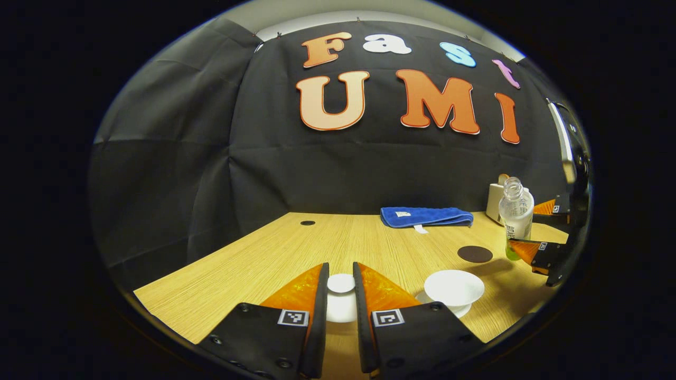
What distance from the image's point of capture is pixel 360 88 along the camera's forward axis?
23.46 inches

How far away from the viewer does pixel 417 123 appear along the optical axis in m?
0.582

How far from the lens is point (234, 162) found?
0.641 m

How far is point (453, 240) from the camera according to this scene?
399 millimetres

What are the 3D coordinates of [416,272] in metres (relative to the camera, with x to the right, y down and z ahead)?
(0.161, 0.182, 0.280)

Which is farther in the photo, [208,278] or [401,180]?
[401,180]

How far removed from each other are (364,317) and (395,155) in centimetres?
66.5

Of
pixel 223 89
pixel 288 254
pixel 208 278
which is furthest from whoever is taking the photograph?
pixel 223 89

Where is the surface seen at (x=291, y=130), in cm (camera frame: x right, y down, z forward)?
(-20.9, -32.4, 69.5)

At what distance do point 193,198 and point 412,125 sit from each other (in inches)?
35.17

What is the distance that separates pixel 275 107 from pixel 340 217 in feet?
2.154

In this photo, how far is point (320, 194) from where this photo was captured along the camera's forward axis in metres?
0.744

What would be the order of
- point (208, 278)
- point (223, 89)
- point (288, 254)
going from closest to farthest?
1. point (208, 278)
2. point (288, 254)
3. point (223, 89)

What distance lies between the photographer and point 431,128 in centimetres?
56.9

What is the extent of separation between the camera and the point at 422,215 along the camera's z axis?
23.15 inches

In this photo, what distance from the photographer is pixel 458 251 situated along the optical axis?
0.328 meters

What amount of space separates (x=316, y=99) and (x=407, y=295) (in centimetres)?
80.3

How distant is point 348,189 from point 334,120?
341mm

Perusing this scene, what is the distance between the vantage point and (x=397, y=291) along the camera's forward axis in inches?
3.40

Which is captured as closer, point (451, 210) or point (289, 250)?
point (289, 250)

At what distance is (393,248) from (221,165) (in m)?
0.717

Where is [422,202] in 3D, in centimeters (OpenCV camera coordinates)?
(36.4, 4.7, 65.6)

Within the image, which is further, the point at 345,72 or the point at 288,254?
the point at 345,72
